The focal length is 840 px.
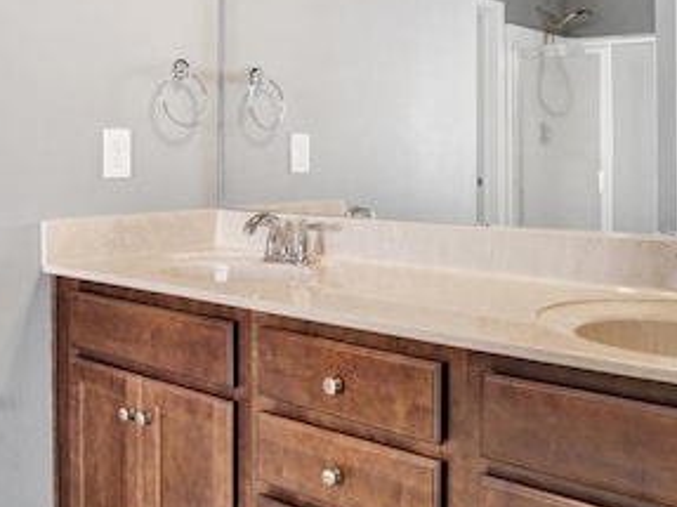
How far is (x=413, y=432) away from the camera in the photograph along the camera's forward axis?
52.6 inches

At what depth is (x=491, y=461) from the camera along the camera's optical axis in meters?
1.26

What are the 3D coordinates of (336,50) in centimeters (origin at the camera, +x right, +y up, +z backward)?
(-1, 53, -218)

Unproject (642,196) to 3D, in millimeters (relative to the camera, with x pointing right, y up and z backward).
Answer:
(593, 115, -1677)

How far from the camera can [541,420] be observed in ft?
3.92

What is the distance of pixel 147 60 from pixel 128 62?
0.19 ft

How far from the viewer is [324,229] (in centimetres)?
213

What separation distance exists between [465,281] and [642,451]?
710 millimetres

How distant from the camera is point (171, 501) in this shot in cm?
173

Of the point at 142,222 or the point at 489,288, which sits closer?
the point at 489,288

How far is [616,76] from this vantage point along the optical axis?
1.70 m

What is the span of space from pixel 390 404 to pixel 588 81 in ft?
2.72

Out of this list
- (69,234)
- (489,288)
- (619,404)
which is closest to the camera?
(619,404)

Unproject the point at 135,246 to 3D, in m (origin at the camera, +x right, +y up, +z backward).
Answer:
(-0.52, 0.02, -2.14)

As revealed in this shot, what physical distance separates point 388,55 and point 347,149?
0.27m

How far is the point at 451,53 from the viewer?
1.90m

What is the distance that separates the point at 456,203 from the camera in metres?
1.91

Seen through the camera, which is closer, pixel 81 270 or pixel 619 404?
pixel 619 404

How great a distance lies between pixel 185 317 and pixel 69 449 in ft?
1.90

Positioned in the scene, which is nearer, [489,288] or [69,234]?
[489,288]

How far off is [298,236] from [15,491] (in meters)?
0.88

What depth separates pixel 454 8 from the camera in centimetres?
189

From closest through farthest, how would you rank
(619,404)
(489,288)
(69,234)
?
(619,404), (489,288), (69,234)
